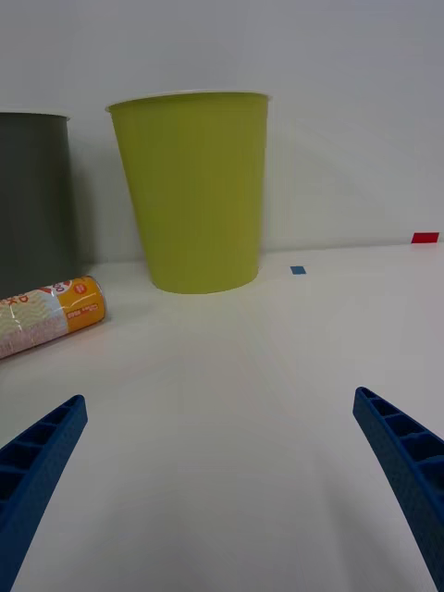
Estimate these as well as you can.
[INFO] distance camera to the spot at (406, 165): 584 millimeters.
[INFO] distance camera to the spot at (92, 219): 614 millimeters.
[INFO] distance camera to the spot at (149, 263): 501 millimeters.
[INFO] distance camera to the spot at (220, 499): 194 millimeters.
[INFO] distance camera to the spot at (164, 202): 424 millimeters.
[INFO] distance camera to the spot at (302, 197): 603 millimeters.
